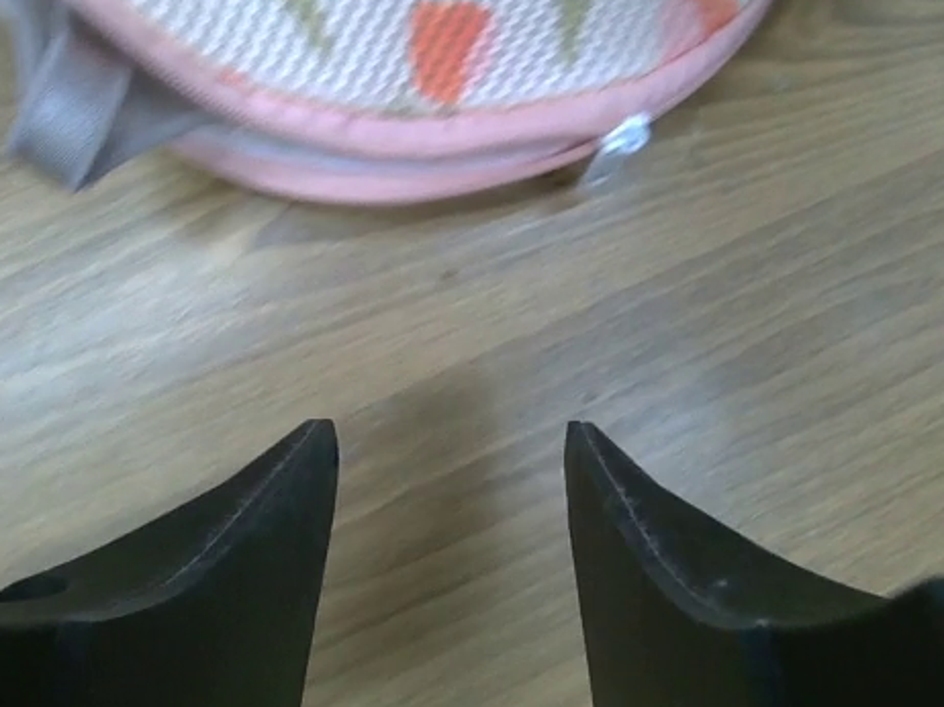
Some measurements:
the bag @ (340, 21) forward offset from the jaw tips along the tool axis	2.2 in
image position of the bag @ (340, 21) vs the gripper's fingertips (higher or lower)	higher
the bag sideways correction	left 0.8 in
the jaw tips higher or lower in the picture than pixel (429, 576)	higher
